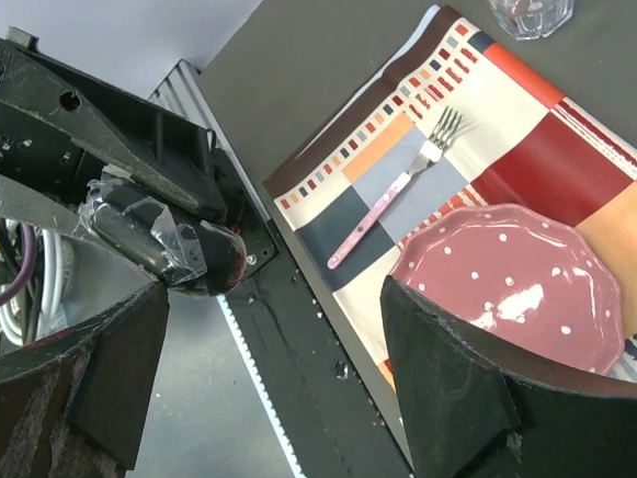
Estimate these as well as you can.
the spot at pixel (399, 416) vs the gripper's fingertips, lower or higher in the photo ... lower
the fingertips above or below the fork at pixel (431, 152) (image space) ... below
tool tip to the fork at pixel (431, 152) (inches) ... 14.2
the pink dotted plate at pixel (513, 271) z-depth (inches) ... 15.2
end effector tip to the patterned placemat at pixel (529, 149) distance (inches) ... 14.0
